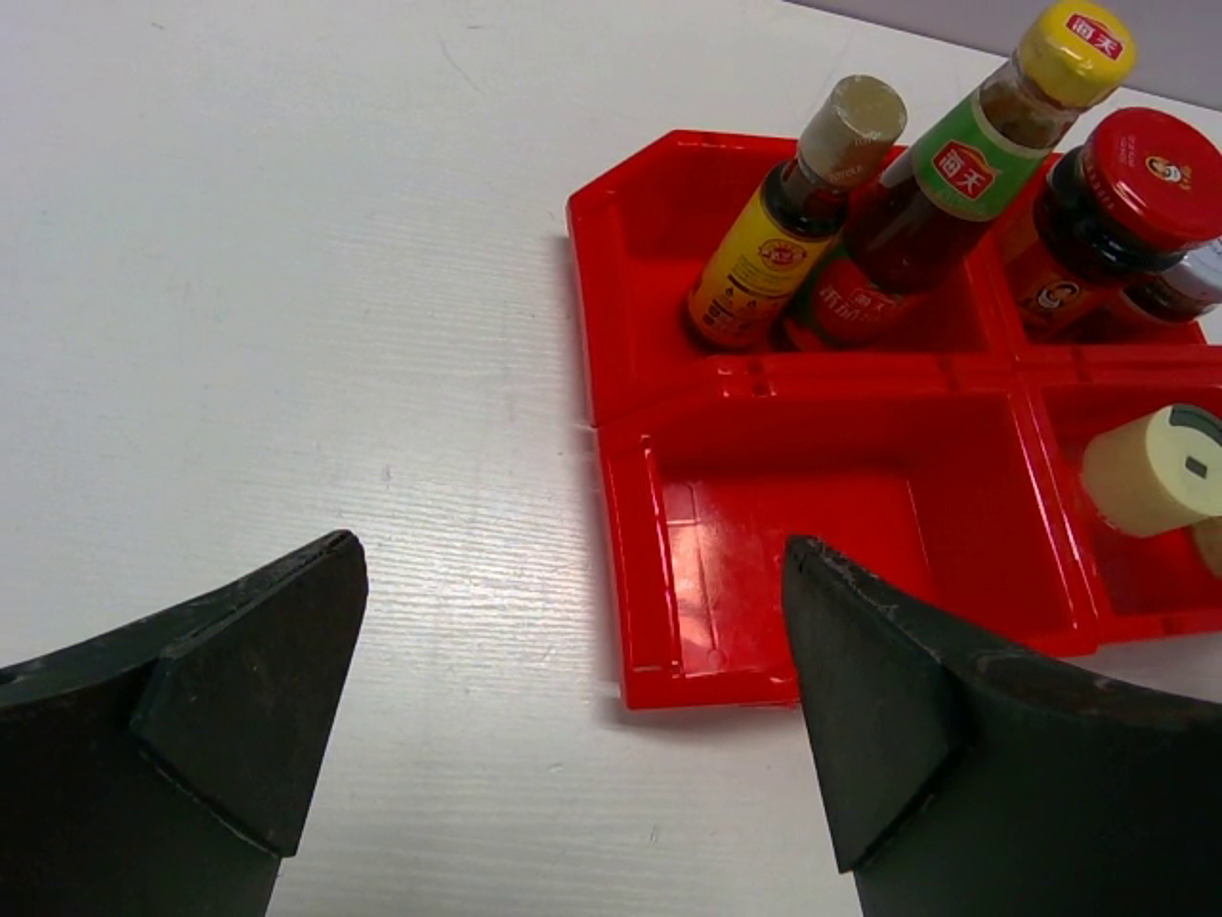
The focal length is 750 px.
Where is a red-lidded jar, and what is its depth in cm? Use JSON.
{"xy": [1131, 199], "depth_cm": 28.6}
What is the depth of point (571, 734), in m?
0.309
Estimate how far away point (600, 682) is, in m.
0.318
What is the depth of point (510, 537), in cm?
33.1
